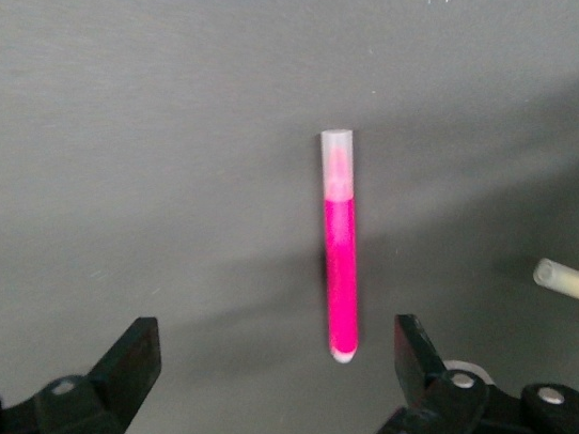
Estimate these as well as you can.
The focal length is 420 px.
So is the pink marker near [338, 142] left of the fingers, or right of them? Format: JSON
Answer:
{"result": "right"}
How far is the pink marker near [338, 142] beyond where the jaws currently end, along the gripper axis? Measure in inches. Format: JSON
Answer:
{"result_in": 2.3}
